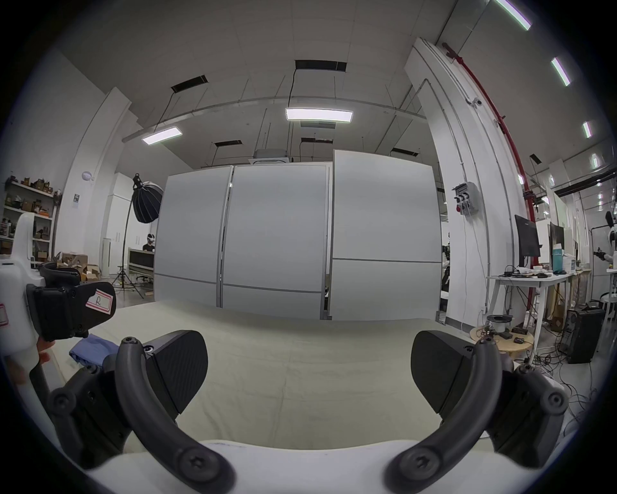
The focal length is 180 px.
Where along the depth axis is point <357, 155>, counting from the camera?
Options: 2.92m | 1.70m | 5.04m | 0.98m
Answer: 1.70m
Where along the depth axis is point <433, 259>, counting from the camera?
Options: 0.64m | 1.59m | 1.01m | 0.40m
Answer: 1.59m
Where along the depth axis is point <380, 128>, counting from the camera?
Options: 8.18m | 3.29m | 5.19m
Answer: 5.19m
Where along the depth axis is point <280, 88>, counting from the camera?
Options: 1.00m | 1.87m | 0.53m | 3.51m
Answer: 3.51m
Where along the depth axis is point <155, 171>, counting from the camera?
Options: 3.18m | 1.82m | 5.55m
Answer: 5.55m
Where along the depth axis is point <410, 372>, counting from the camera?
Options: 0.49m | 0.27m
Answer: 0.49m
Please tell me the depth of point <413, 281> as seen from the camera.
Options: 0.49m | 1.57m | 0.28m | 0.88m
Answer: 1.57m
